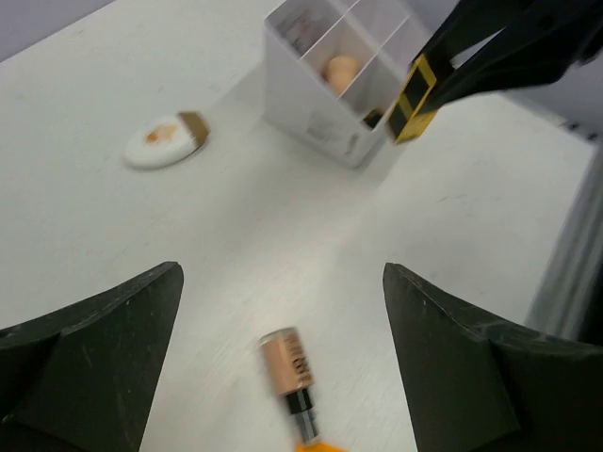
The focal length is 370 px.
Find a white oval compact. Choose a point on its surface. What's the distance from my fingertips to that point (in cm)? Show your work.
Where the fingertips would meet: pixel (281, 271), depth ≈ 14.9 cm
White oval compact: pixel (172, 137), depth ≈ 42.0 cm
Forward = object depth − fingertip depth = 42.0 − 14.9 = 27.1 cm
Right of the fingertips ≈ -13.3 cm
Down from the fingertips ≈ -12.2 cm
Distance = √(forward² + right² + down²) = √(27.1² + (-13.3)² + (-12.2)²) = 32.6 cm
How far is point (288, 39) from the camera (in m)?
0.394
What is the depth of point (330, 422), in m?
0.331
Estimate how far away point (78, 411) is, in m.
0.081
